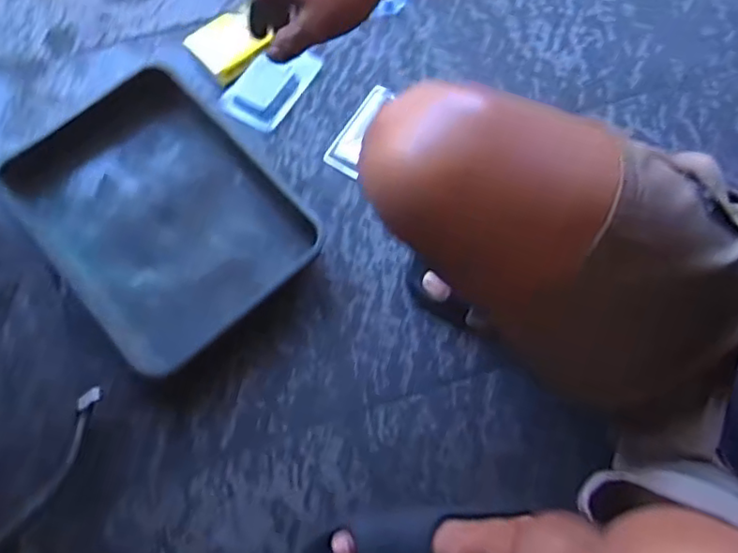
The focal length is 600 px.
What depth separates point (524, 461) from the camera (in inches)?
26.94

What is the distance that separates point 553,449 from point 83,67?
30.43 inches

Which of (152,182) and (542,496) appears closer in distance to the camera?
(542,496)

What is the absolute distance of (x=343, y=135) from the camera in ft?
2.633

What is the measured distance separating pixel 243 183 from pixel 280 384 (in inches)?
10.35

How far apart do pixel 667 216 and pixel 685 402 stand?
0.170m

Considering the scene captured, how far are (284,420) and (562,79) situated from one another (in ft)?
1.956

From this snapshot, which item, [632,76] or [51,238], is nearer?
[51,238]

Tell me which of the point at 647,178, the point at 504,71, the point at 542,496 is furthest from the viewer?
the point at 504,71

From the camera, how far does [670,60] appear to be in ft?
2.835

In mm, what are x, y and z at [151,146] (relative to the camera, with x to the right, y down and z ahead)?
(-283, -169, 772)

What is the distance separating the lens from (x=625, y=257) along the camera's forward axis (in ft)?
1.198

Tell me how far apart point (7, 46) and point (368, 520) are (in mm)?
776

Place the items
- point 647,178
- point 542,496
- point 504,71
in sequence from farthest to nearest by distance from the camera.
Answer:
point 504,71, point 542,496, point 647,178

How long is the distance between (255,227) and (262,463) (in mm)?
281

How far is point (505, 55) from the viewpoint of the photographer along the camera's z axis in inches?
33.84

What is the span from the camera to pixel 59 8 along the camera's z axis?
835 millimetres

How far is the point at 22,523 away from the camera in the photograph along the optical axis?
599mm

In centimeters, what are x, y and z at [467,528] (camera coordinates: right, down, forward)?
(9.8, 25.3, 61.3)

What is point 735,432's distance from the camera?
1.282 feet

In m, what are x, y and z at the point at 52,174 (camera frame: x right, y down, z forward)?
(-0.425, -0.136, 0.791)

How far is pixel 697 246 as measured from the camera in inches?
15.23

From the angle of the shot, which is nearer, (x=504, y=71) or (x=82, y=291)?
(x=82, y=291)
